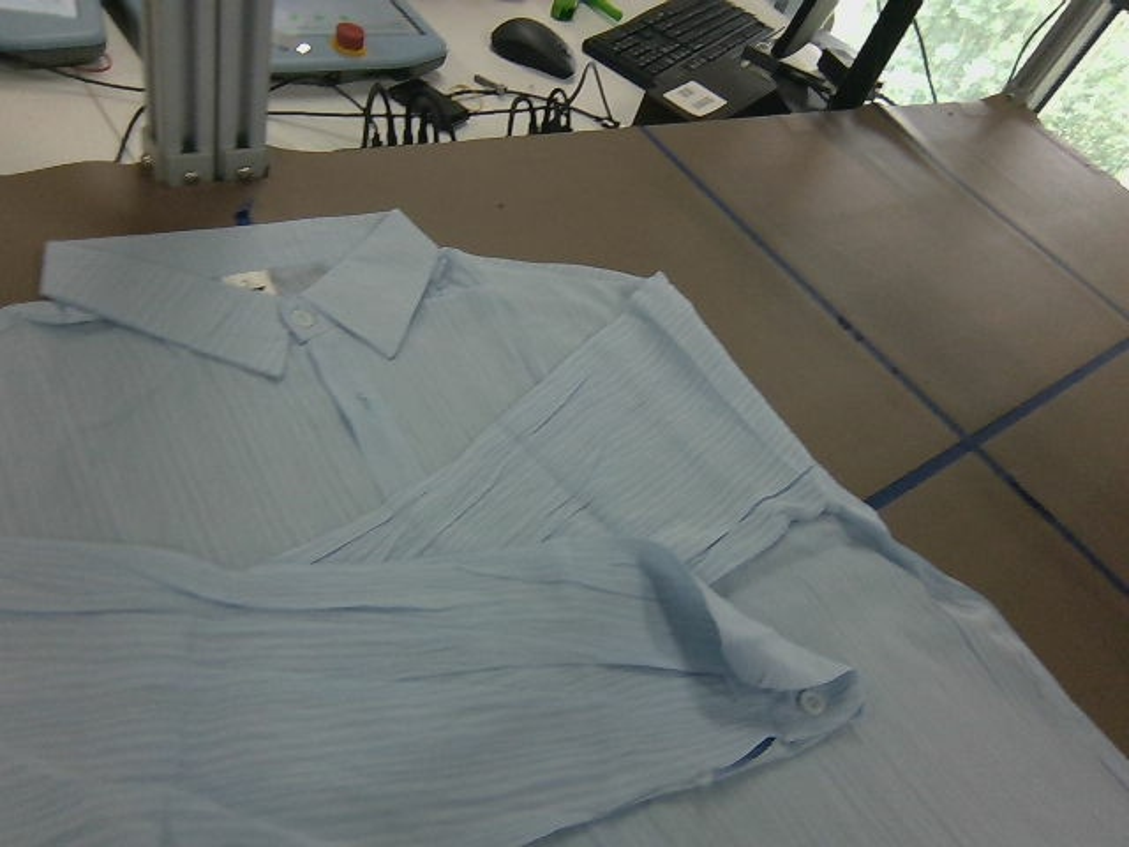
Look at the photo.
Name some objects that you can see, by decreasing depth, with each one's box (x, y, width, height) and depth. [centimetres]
1. black keyboard: [584, 0, 189, 88]; 99.6 cm
2. black computer mouse: [490, 18, 85, 61]; 87.3 cm
3. red emergency stop button: [333, 21, 32, 34]; 76.4 cm
4. light blue shirt: [0, 214, 1129, 633]; 35.4 cm

